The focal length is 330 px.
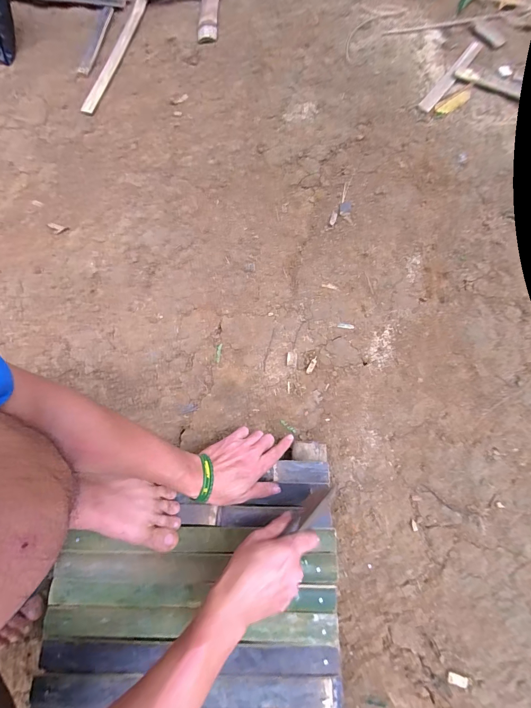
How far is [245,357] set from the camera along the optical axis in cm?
62.2

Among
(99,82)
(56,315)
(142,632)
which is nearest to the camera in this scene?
(142,632)

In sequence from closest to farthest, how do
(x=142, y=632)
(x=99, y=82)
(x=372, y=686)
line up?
(x=142, y=632)
(x=372, y=686)
(x=99, y=82)

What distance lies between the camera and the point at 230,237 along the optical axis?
68.4cm

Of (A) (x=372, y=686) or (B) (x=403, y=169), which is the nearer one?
(A) (x=372, y=686)

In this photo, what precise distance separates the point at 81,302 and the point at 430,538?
78.1 cm

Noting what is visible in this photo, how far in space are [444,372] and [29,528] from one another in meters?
0.65

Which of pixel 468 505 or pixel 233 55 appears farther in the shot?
pixel 233 55

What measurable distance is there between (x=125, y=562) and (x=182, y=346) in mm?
352

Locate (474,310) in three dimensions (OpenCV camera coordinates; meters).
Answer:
(0.407, -0.084, 0.639)

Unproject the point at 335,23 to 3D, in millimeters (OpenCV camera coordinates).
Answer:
(184, -867, 858)

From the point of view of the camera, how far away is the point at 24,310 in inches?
26.22

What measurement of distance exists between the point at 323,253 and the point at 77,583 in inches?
27.33

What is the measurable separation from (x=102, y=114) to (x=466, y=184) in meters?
0.85

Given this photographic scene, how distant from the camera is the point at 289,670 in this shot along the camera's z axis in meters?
0.44

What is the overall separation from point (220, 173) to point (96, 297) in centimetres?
37.5

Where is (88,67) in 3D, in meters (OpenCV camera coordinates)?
(-0.435, -0.705, 0.803)

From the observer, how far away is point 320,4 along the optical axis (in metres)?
0.86

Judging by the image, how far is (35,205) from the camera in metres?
0.74

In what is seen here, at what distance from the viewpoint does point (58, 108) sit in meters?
0.80

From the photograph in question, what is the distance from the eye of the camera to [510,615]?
528mm

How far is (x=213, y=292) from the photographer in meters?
0.65

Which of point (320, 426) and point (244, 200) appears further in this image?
point (244, 200)
